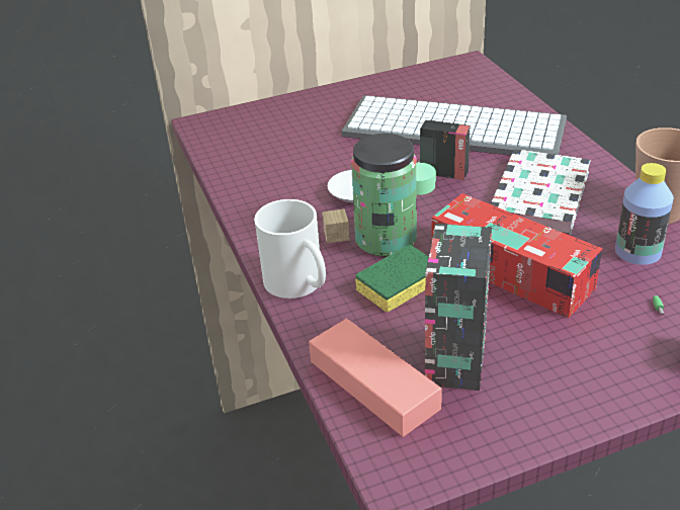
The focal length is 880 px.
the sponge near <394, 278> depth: 1.1 metres.
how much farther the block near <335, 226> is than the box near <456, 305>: 0.3 metres.
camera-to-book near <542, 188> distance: 1.3 metres.
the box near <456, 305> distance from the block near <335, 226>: 0.3 metres.
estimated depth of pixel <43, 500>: 1.9 metres.
